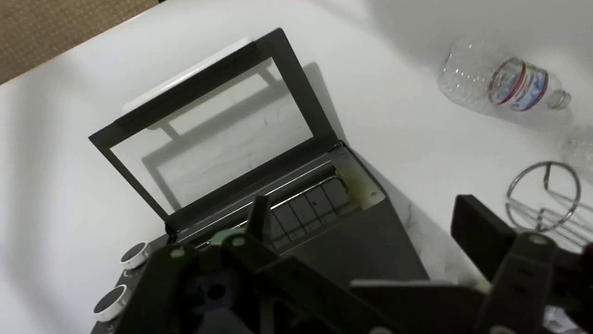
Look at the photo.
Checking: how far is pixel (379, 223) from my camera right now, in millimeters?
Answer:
Maybe 329 millimeters.
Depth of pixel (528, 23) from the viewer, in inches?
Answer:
The depth is 18.8 inches.
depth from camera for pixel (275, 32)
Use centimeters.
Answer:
Maybe 41.4 centimeters.
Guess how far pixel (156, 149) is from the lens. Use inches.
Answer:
Roughly 19.9 inches.
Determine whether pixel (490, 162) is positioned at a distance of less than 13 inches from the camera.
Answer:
no
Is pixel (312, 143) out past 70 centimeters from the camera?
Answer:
no
